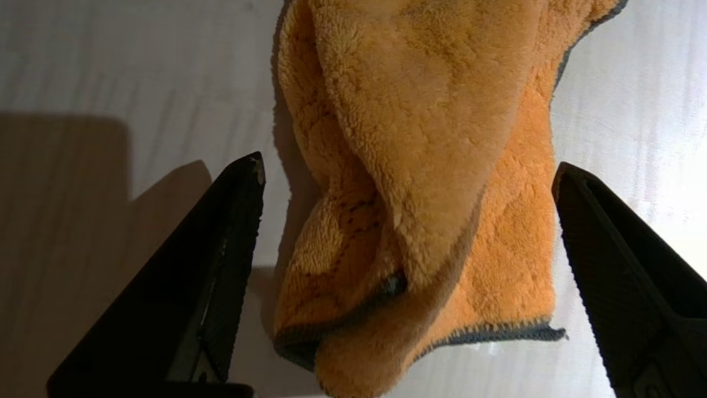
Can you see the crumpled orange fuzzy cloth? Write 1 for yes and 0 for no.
1
